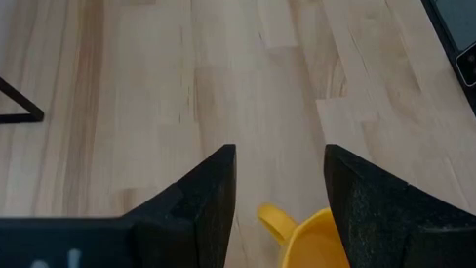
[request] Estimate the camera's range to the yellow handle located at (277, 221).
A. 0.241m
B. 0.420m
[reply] A. 0.241m
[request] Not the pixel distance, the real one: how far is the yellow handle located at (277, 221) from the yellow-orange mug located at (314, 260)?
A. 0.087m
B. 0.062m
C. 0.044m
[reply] A. 0.087m
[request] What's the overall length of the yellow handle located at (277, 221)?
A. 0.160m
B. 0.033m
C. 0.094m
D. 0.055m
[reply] B. 0.033m
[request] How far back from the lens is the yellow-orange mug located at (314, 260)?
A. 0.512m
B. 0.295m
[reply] B. 0.295m
